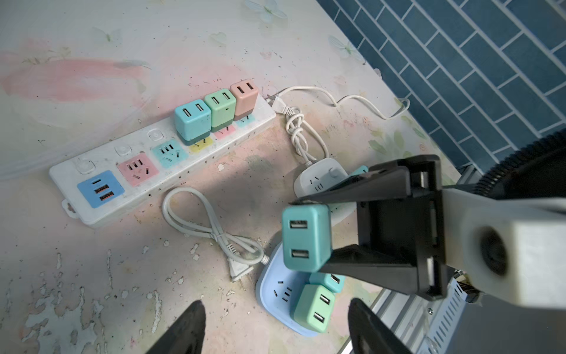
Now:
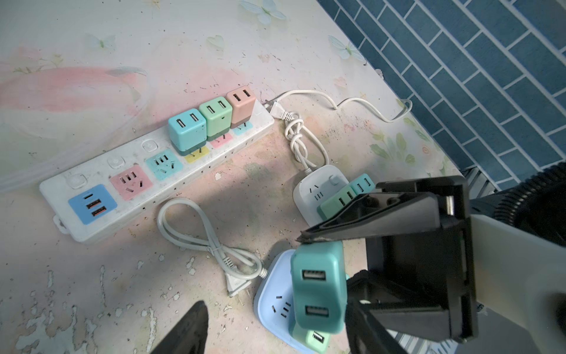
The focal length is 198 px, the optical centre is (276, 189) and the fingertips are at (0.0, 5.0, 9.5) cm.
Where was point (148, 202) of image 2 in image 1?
[153, 189]
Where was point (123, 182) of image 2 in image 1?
[130, 168]
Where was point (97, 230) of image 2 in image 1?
[105, 214]
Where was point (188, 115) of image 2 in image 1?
[193, 105]
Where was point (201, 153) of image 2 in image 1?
[205, 143]
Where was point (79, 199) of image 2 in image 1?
[87, 184]
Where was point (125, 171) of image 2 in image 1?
[132, 158]
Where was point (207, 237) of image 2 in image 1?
[210, 224]
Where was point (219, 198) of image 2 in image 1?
[222, 188]
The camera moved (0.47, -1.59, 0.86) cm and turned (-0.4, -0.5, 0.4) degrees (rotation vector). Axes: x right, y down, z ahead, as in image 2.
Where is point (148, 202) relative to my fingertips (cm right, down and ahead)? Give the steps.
Match in image 1: (153, 189)
Lens distortion: small, but non-square pixels can throw off triangulation
Depth ≈ 24.4 cm
Right of the camera = (x - centre x) × depth / focal length = (148 - 276) × 24.4 / 198 = -15.8 cm
Down from the camera = (y - centre y) × depth / focal length = (202 - 189) × 24.4 / 198 = 1.6 cm
Offset = (right, down, depth) - fingertips = (-15.8, 1.6, 24.4) - (0.0, 5.0, 9.5) = (-15.8, -3.4, 14.9) cm
Between the fingers? no
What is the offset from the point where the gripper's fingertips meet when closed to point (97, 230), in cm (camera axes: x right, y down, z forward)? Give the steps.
Match in image 1: (105, 214)
Lens distortion: small
With the camera's turn undone = (105, 214) rotated by (0.4, 0.5, -0.4) degrees = (108, 214)
Parallax in y = 214 - 230 = -16 px
Pixels from centre = 214 - 189 = 25 px
Depth = (focal length × move down - pixels from centre × move ahead) / parallax = (198 × (-1.59) - 25 × 0.86) / (-16) = (-314.82 - 21.5) / (-16) = -336.32 / (-16) = 21.0 cm
Right of the camera ≈ -19.0 cm
Down from the camera ≈ 4.0 cm
Offset = (right, down, depth) - fingertips = (-19.0, 4.0, 21.0) - (0.0, 5.0, 9.5) = (-19.0, -1.0, 11.5) cm
Between the fingers? no
